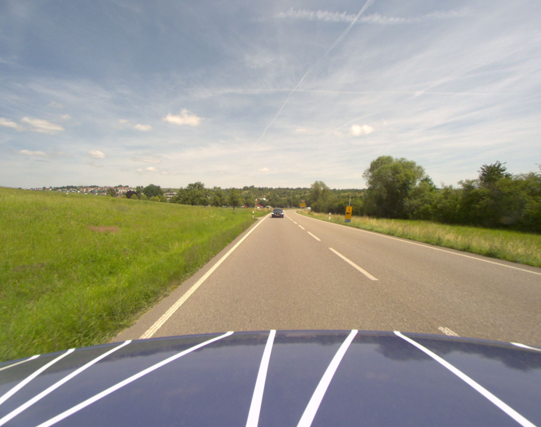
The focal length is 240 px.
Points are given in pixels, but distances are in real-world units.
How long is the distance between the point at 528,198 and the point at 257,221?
30.6 m

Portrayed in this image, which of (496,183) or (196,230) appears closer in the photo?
(196,230)

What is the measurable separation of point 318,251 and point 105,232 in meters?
8.60

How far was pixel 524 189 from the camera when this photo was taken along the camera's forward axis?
28.8 m

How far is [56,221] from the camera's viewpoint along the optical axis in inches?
445

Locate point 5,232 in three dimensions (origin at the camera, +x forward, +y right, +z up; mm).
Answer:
(7299, -7896, -578)

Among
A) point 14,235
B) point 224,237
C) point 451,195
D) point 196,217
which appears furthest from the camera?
point 451,195

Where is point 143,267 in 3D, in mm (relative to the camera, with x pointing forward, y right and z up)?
(6713, -3488, -1487)

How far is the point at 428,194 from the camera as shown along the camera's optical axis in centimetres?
4838

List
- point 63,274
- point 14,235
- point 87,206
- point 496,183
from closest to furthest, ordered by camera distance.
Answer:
point 63,274 < point 14,235 < point 87,206 < point 496,183

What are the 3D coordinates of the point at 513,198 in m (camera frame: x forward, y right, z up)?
(28.34, 28.98, 1.83)

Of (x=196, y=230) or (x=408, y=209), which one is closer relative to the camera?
(x=196, y=230)

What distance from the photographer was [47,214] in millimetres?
12258

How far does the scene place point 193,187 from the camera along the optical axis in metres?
69.8

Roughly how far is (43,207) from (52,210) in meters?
2.18

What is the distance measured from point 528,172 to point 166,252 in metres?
41.7

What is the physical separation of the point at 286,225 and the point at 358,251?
1328 centimetres

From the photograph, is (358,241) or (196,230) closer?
(358,241)

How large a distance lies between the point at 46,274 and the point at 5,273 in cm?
63

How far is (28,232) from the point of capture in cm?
738

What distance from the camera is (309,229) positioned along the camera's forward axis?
17.7m

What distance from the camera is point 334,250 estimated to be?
8.98 metres

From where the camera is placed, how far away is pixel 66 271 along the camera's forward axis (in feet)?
19.5
